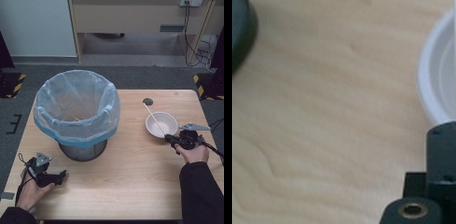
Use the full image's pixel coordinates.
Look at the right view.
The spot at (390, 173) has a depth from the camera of 20 cm.
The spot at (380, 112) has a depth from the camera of 23 cm.
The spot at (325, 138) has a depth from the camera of 23 cm.
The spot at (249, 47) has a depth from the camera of 32 cm.
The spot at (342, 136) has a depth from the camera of 23 cm.
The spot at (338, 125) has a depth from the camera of 24 cm.
